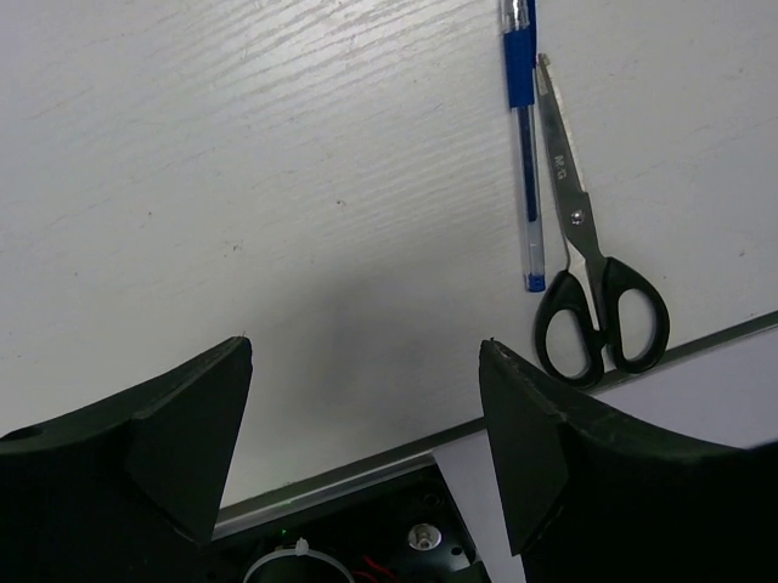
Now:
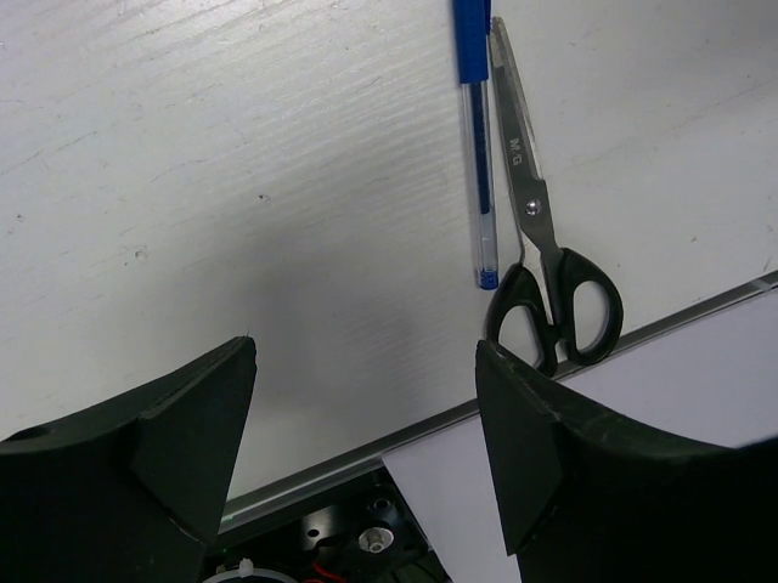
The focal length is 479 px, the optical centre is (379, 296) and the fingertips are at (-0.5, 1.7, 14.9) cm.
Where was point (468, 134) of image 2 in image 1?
[517, 151]
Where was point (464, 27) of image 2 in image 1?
[513, 60]
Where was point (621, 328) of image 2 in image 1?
[669, 337]
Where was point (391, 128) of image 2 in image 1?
[450, 146]
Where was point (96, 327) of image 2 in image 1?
[196, 309]
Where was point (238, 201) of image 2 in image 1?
[319, 205]
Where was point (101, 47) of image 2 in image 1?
[225, 83]
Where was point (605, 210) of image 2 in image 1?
[649, 223]
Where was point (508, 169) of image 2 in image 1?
[554, 183]
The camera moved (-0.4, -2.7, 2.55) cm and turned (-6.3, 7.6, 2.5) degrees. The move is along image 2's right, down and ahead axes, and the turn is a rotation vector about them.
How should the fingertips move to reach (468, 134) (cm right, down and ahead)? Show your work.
Match in image 1: (517, 151)
Lens distortion: small
Corrected for the turn = (517, 151) rotated by (6.3, -7.6, -2.5) degrees = (447, 92)
Disparity in y = 92 − 134 = -42 px
Pixels from centre = 92 − 296 = -204 px
Depth = (focal length × move down − pixels from centre × move ahead) ÷ disparity = (479 × (-2.7) − (-204) × 2.55) ÷ (-42) = (-1293.3 − (-520.2)) ÷ (-42) = -773.1 ÷ (-42) = 18.4 cm
Right of the camera = (x − centre x) × depth ÷ focal length = (468 − 379) × 18.4 ÷ 479 = 3.4 cm
Down from the camera = (y − centre y) × depth ÷ focal length = (134 − 296) × 18.4 ÷ 479 = -6.2 cm
Offset = (right, down, depth) − fingertips = (3.4, -6.2, 18.4) − (-0.5, 1.7, 14.9) = (3.9, -7.9, 3.5) cm
Between the fingers? no
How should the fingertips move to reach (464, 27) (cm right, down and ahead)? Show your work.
Match in image 1: (513, 60)
Lens distortion: small
Corrected for the turn = (513, 60) rotated by (6.3, -7.6, -2.5) degrees = (441, -6)
Disparity in y = -6 − 27 = -33 px
Pixels from centre = -6 − 296 = -302 px
Depth = (focal length × move down − pixels from centre × move ahead) ÷ disparity = (479 × (-2.7) − (-302) × 2.55) ÷ (-33) = (-1293.3 − (-770.1)) ÷ (-33) = -523.2 ÷ (-33) = 15.9 cm
Right of the camera = (x − centre x) × depth ÷ focal length = (464 − 379) × 15.9 ÷ 479 = 2.8 cm
Down from the camera = (y − centre y) × depth ÷ focal length = (27 − 296) × 15.9 ÷ 479 = -8.9 cm
Offset = (right, down, depth) − fingertips = (2.8, -8.9, 15.9) − (-0.5, 1.7, 14.9) = (3.3, -10.6, 1.0) cm
Between the fingers? no
